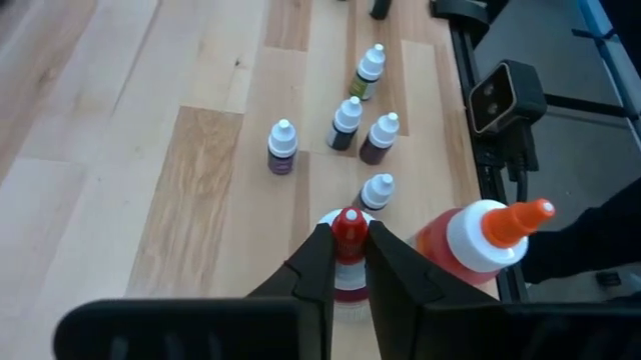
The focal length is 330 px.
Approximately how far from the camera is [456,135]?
0.27 meters

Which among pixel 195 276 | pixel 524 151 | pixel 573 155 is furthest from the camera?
pixel 573 155

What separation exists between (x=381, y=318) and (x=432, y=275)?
0.91 inches

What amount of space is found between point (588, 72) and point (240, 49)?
2.11 m

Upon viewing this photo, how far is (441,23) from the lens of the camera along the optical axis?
32.7cm

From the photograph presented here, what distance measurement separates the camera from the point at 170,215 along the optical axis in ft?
0.68

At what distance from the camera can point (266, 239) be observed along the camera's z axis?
0.687ft

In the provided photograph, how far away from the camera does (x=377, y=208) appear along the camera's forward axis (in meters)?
0.20

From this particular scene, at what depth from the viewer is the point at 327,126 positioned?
0.25m

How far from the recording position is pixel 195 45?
26.5cm

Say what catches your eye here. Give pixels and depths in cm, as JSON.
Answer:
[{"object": "orange-tipped bottle", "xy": [480, 240], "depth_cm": 12.4}, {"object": "red-tipped bottle", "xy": [348, 254], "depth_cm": 10.3}]

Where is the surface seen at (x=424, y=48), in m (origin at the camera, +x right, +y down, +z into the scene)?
(0.096, -0.128, 0.307)

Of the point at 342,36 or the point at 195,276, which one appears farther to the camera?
the point at 342,36

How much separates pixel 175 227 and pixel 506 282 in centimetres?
22.4

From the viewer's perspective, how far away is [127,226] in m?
0.20

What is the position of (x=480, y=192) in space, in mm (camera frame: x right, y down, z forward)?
(122, 8, 251)

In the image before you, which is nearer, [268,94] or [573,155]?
[268,94]

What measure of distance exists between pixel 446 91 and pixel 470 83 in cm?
2.7
